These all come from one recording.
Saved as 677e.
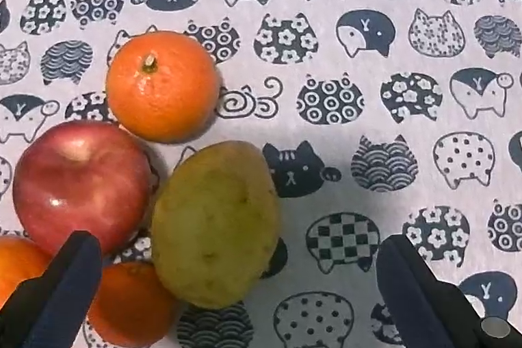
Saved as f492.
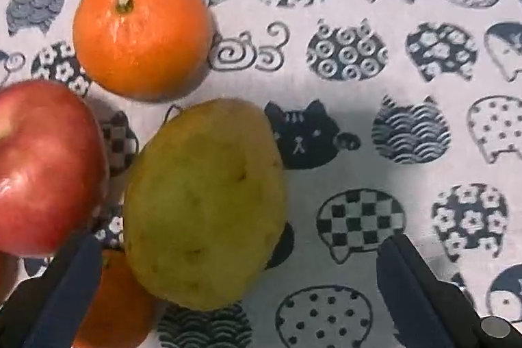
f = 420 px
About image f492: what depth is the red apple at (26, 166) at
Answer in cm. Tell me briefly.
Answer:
Seen from the camera, the red apple at (26, 166) lies at a depth of 13.4 centimeters.
